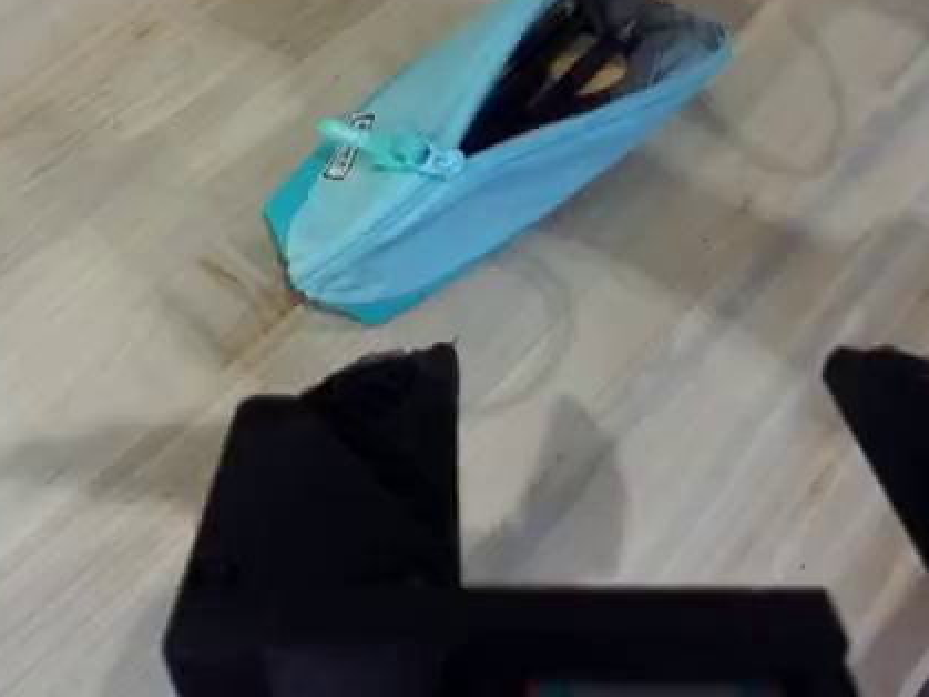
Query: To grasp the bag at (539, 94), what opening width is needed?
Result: 3.6in.
